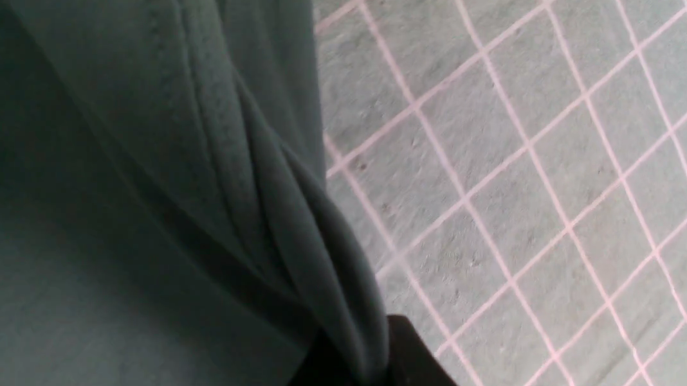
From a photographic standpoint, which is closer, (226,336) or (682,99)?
(226,336)

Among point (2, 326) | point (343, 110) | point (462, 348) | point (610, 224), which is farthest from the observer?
point (610, 224)

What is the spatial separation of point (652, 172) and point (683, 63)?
59 mm

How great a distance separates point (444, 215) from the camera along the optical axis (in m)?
0.252

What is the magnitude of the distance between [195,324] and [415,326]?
0.102 m

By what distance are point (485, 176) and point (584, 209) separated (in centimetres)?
6.2

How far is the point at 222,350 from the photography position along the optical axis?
191 mm

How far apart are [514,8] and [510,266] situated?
0.116m

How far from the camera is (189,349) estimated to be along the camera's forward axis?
18.9cm

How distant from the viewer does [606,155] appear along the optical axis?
0.288m

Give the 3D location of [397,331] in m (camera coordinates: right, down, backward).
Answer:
(0.010, 0.025, -0.105)

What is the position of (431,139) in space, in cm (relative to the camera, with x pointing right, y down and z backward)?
(3.7, -2.3, -24.6)

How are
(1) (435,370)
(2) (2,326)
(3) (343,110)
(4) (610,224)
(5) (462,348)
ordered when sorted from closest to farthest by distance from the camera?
1. (1) (435,370)
2. (2) (2,326)
3. (3) (343,110)
4. (5) (462,348)
5. (4) (610,224)

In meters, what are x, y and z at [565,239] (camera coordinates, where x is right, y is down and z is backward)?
(0.107, 0.023, -0.282)

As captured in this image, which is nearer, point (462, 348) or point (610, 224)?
point (462, 348)

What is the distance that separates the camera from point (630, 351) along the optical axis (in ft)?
1.008

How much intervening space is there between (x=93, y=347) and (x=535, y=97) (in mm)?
207

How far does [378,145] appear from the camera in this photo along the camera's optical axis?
23.6 centimetres

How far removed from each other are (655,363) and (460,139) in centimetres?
17.8

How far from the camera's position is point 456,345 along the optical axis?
0.854ft

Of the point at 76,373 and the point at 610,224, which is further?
the point at 610,224

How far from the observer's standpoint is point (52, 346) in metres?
0.175

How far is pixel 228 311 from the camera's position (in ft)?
0.608
